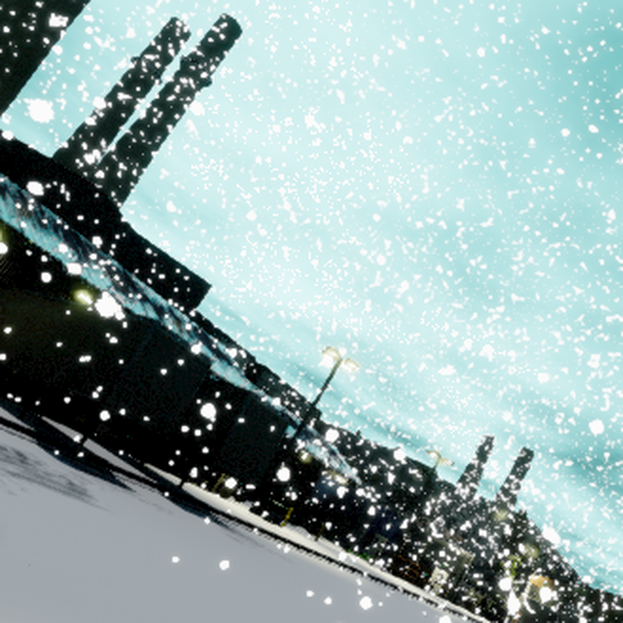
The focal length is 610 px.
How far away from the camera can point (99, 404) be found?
698 inches

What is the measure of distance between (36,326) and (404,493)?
45723 mm

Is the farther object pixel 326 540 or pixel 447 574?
pixel 447 574

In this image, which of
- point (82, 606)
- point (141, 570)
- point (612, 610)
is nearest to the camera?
point (82, 606)

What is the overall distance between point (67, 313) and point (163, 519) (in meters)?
8.05

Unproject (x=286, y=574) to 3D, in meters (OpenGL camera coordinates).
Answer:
(-0.69, -8.08, -18.02)

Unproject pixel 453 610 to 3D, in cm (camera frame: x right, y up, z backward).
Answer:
(1104, -2336, -4379)

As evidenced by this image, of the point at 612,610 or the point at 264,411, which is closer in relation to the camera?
the point at 264,411

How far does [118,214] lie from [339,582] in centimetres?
2194

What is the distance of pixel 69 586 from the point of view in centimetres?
748

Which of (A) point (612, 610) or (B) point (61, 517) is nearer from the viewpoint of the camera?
(B) point (61, 517)

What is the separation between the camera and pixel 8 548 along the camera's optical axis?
25.7 feet

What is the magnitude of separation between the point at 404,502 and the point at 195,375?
45.7m

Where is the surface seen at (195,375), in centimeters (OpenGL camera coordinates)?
(-350, -216, -1984)

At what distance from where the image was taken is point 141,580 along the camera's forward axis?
929 cm

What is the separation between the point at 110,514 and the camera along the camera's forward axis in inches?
527

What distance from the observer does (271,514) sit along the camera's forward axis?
32285mm

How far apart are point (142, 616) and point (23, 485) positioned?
5.30 m

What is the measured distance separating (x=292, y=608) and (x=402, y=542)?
164ft

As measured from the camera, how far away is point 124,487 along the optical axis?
61.3 feet

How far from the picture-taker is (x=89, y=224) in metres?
33.4

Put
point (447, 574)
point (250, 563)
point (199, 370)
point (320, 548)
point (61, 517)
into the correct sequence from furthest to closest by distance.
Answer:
point (447, 574) → point (320, 548) → point (199, 370) → point (250, 563) → point (61, 517)

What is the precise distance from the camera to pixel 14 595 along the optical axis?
639 centimetres
